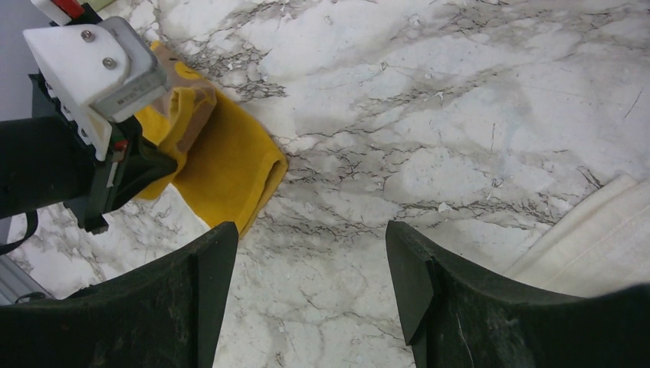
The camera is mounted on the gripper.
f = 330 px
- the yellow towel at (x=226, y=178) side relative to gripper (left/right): Left
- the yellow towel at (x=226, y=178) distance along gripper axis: 15.5 cm
